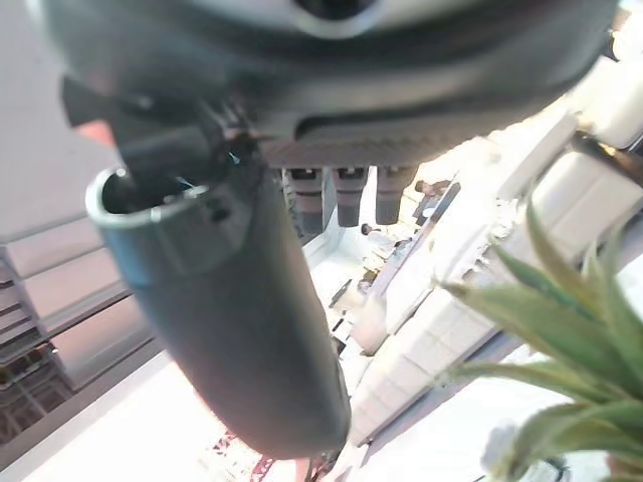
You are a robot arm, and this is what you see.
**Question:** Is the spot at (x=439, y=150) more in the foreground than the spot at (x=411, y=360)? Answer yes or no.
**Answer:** Yes

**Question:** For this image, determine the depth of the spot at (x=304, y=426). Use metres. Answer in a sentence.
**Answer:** The distance between the lens and the spot at (x=304, y=426) is 0.093 m.

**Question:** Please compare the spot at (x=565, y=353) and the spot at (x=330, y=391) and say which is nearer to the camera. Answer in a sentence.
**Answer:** Of the spot at (x=330, y=391) and the spot at (x=565, y=353), the one nearer the lens is the spot at (x=330, y=391).

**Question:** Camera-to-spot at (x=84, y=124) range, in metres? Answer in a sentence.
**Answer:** From the viewpoint of this photo, the spot at (x=84, y=124) is 0.048 m away.

